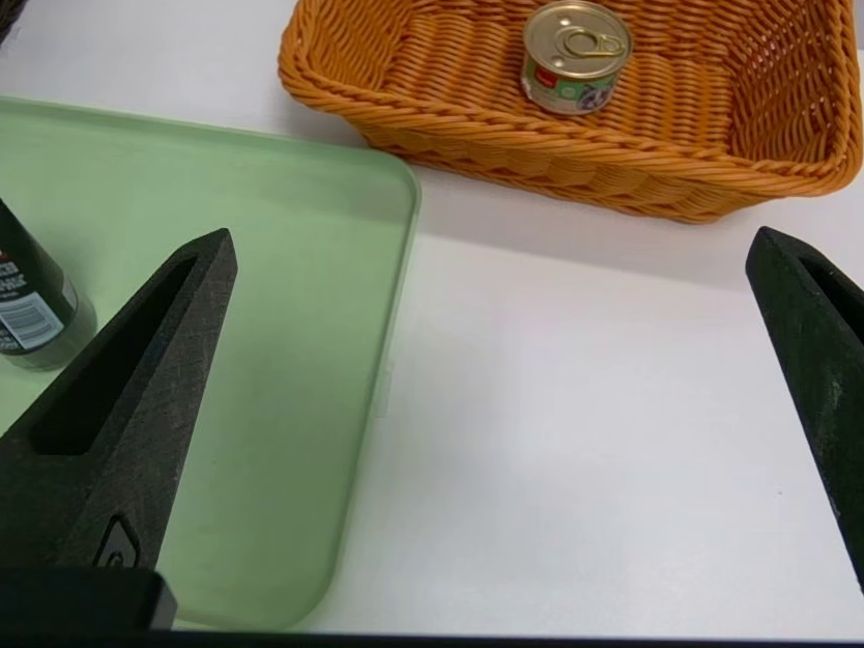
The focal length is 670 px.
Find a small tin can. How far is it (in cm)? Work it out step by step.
Position in the image: (576, 56)
Endpoints: (524, 55), (628, 60)
Size in the image = sqrt((628 - 524)**2 + (60 - 55)**2) = 104 px
Actual size ~ 6.2 cm
Distance from the camera = focal length * actual size / size in the image = 670 * 6.2 / 104 = 39.9 cm
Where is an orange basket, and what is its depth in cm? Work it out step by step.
Position in the image: (830, 120)
Endpoints: (297, 3), (861, 98)
Size in the image = sqrt((861 - 297)**2 + (98 - 3)**2) = 572 px
Actual size ~ 29.9 cm
Distance from the camera = focal length * actual size / size in the image = 670 * 29.9 / 572 = 35.0 cm
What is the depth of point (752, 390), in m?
0.353
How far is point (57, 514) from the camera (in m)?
0.064
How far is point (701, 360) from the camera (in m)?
0.361
